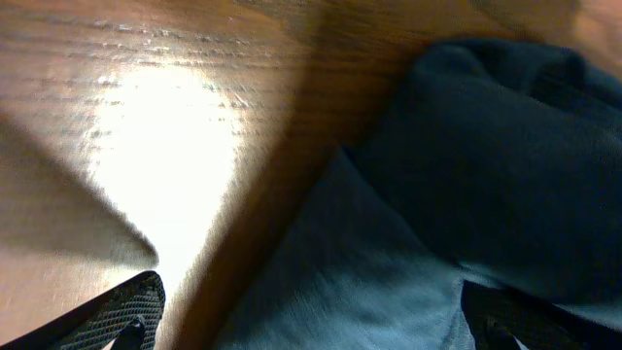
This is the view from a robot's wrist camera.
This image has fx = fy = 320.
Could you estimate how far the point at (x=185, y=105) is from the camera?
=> 7.0 cm
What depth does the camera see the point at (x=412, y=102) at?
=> 9.3 cm
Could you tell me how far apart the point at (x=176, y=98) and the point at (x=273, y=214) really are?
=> 4.8 cm
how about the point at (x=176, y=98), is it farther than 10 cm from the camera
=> No
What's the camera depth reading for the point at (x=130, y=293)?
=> 7.8 cm
